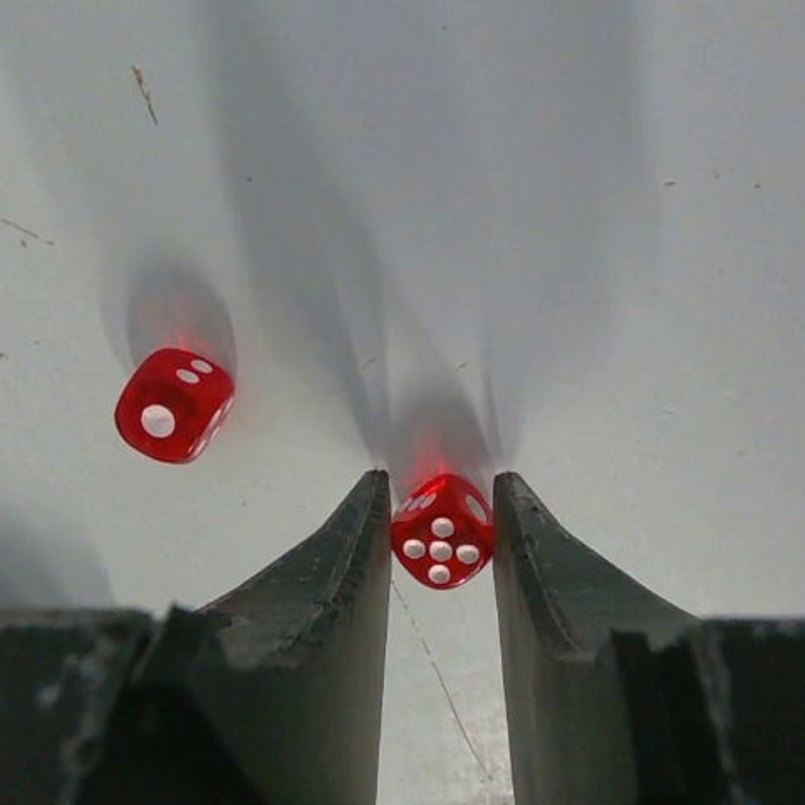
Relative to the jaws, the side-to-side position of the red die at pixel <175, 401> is five centimetres left.
